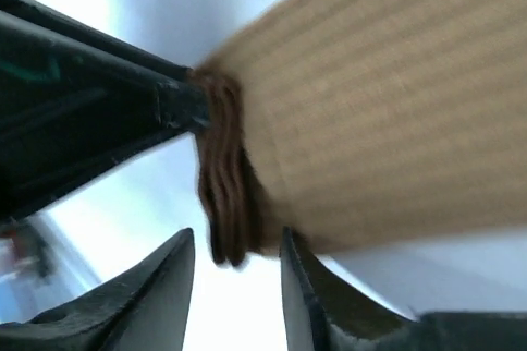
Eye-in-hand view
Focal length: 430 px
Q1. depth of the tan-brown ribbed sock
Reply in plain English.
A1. Maybe 10.8 centimeters.

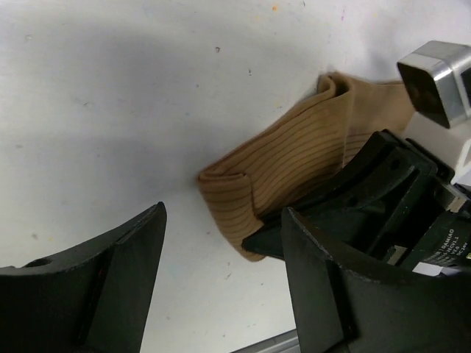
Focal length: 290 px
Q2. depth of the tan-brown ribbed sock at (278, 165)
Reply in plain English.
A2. Maybe 21.2 centimeters.

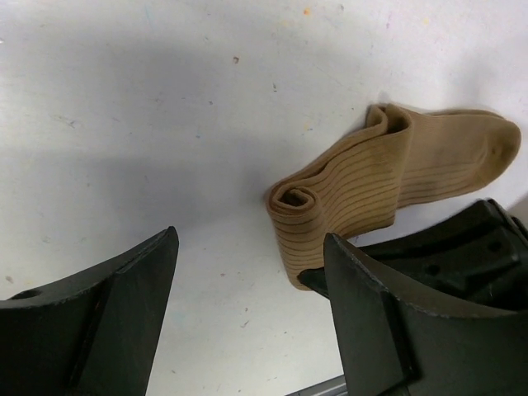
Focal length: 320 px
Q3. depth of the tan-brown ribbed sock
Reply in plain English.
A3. Maybe 25.4 centimeters.

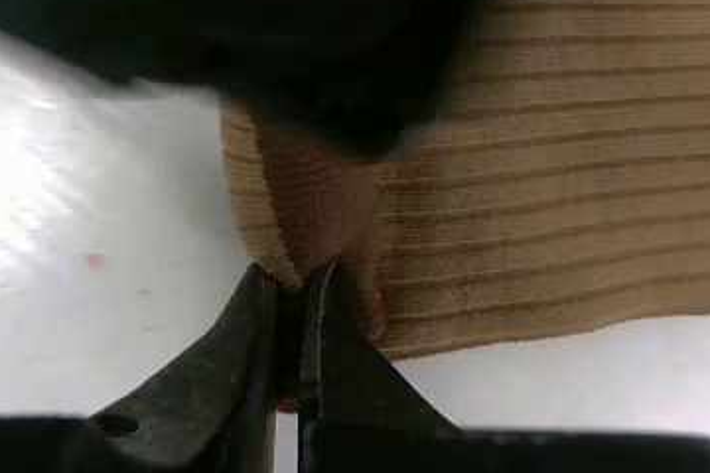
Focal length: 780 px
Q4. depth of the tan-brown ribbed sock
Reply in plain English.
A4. Maybe 15.9 centimeters.

